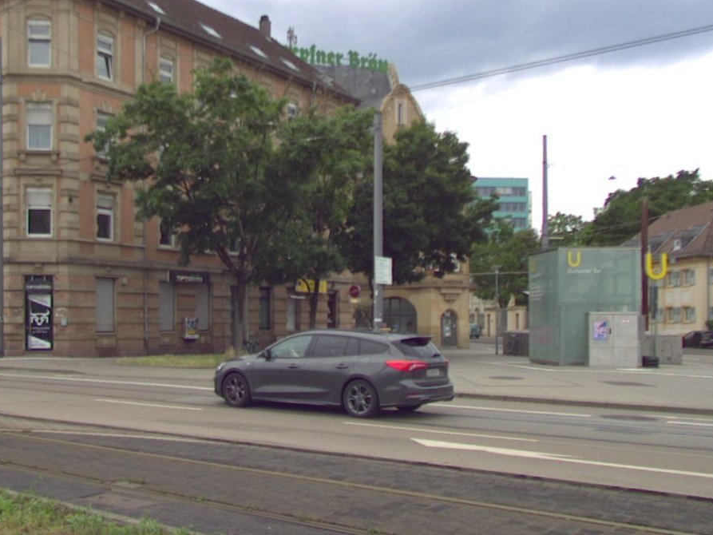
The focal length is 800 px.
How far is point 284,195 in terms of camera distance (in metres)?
29.0

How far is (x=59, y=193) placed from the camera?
32.1 m

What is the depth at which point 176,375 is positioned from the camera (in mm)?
24341

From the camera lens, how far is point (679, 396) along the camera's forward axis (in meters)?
17.9

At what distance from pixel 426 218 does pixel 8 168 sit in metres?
19.4

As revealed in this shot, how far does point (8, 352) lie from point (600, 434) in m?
26.1

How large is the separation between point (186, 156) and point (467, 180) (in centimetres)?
1759

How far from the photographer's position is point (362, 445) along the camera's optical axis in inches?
393

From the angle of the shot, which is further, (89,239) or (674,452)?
(89,239)

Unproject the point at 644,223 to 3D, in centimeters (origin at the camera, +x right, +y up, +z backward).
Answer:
(2493, 363, -7603)

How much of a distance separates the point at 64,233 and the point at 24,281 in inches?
102

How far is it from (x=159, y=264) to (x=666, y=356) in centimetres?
2205

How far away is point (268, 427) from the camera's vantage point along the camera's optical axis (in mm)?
11700

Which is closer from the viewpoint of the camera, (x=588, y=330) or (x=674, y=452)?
(x=674, y=452)

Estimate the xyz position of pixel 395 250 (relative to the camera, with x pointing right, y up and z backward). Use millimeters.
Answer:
(1697, 773, -38176)

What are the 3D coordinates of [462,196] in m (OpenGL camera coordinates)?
(4.80, 3.18, -38.80)

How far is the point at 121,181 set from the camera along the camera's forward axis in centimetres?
3011

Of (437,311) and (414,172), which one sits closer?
(414,172)

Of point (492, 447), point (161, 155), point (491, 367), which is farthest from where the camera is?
point (161, 155)

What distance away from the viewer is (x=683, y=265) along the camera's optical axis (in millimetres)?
75991

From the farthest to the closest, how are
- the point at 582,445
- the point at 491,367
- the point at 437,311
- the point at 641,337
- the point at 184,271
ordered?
the point at 437,311
the point at 184,271
the point at 641,337
the point at 491,367
the point at 582,445

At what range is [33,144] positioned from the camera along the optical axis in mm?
32570

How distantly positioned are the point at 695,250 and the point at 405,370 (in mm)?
68032
